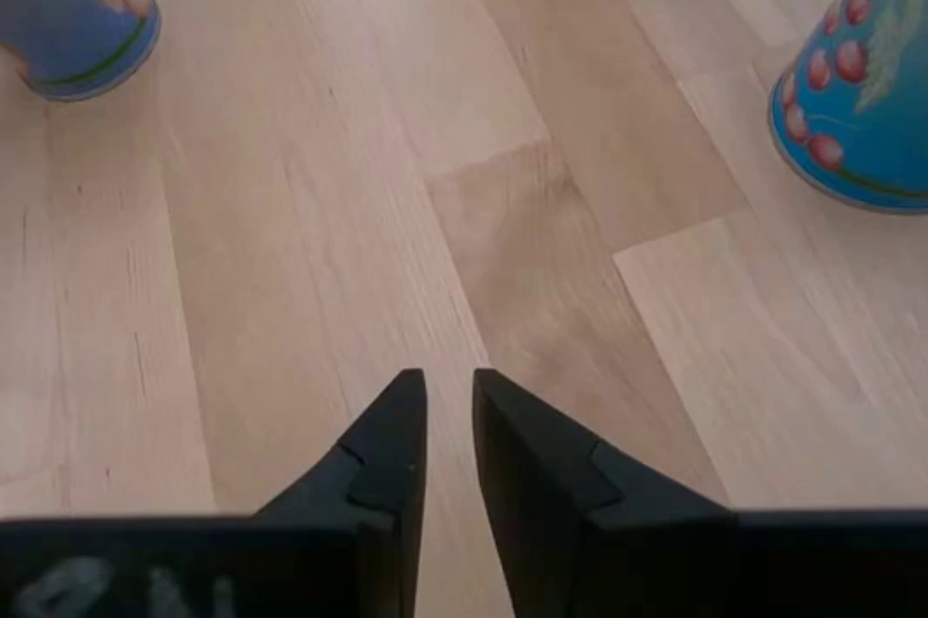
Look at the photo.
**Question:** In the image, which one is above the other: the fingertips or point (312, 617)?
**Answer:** the fingertips

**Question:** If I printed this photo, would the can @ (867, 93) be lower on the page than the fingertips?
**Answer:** no

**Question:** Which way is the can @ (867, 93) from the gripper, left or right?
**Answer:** right

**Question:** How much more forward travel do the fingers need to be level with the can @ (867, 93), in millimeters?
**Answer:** 62

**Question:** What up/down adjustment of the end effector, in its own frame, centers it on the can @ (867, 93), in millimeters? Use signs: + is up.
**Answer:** 56

